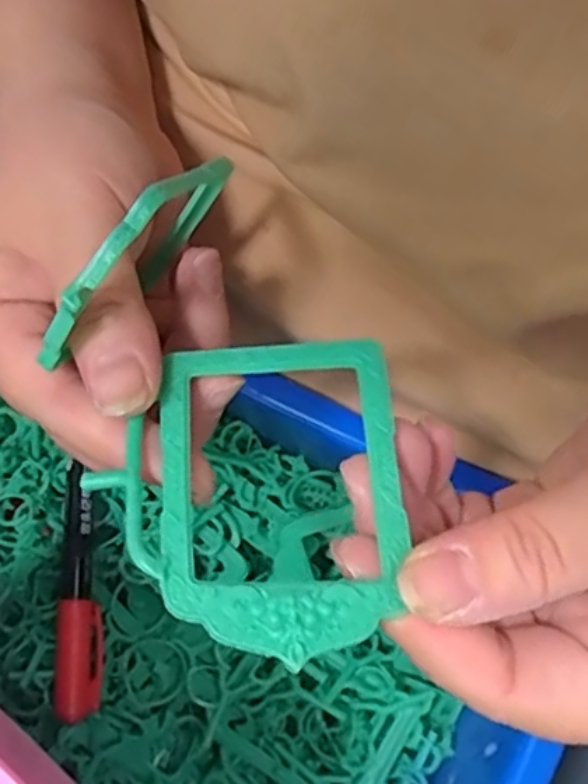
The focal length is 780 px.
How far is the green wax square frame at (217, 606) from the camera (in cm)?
16.6
